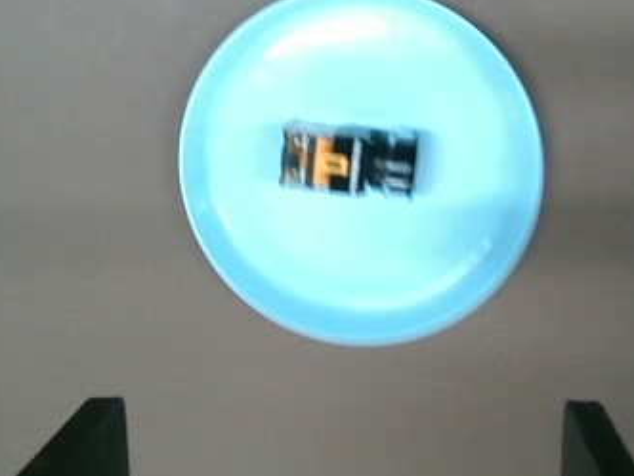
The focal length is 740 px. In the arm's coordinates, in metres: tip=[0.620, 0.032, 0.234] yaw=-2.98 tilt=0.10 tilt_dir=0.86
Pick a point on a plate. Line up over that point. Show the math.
Plate: pixel (272, 249)
Spot straight below the gripper: (404, 213)
Offset right in the picture ≈ -0.072 m
Offset up in the picture ≈ -0.019 m
Picture right, in the arm's axes = (cos(yaw), sin(yaw)) = (cos(-2.98), sin(-2.98)) = (-0.987, -0.161)
Picture up, in the arm's axes = (-sin(yaw), cos(yaw)) = (0.161, -0.987)
Move = offset right × picture right + offset up × picture up = -0.072 × (-0.987, -0.161) + (-0.019) × (0.161, -0.987) = (0.068, 0.030) m
New position = tip + move = (0.620, 0.032) + (0.068, 0.030) = (0.688, 0.062) m
Distance to move = √(0.068² + 0.030²) = 0.074 m
Lined up already (within 0.02 m)? 0.074 ≥ 0.02, so no
